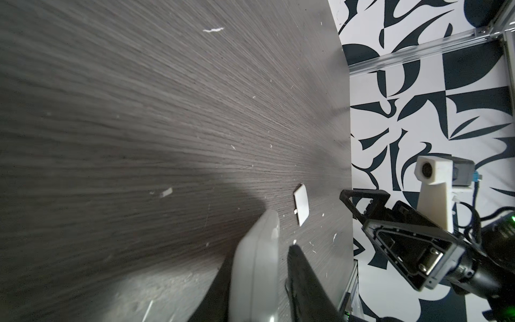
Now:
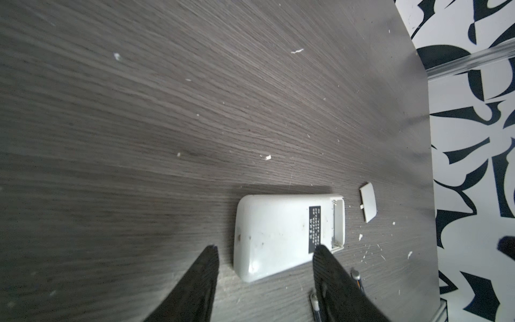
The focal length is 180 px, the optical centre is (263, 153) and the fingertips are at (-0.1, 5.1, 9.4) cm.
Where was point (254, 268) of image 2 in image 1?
out of view
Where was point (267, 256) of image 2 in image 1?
out of view
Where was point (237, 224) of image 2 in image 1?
out of view
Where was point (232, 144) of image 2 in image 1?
[83, 189]
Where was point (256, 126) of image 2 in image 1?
[138, 147]
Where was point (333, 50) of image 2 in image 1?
[264, 35]
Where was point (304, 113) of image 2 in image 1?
[226, 117]
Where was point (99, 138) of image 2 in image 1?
out of view
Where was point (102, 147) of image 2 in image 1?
out of view
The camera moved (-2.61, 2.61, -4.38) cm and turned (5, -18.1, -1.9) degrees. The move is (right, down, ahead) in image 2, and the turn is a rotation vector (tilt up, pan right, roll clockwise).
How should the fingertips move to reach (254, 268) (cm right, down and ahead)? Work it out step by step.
In image 1: out of view, so can't triangulate
Depth by eye ≈ 12.2 cm
Right of the camera ≈ -0.6 cm
Down from the camera ≈ 7.3 cm
Offset = (right, down, depth) - fingertips = (-0.6, 7.3, 12.2) - (-0.1, 5.1, 9.4) = (-0.5, 2.2, 2.8) cm
If I closed now, would that point be between the fingertips? no
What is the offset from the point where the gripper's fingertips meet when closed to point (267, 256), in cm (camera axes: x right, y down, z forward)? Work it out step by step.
In image 1: out of view, so can't triangulate
Depth by eye ≈ 12.9 cm
Right of the camera ≈ 0.3 cm
Down from the camera ≈ 6.9 cm
Offset = (right, down, depth) - fingertips = (0.3, 6.9, 12.9) - (-0.1, 5.1, 9.4) = (0.4, 1.8, 3.5) cm
If I closed now, would that point be between the fingertips? no
